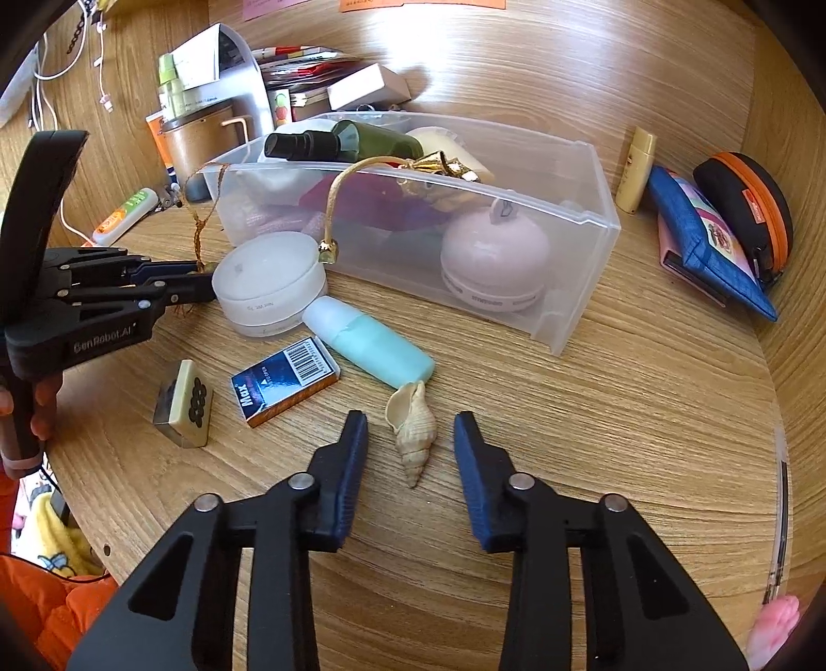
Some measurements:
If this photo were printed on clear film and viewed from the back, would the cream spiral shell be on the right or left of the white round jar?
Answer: Left
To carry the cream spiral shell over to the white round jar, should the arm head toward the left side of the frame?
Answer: Yes
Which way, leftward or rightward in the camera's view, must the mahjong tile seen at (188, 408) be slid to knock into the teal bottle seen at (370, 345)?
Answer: Rightward
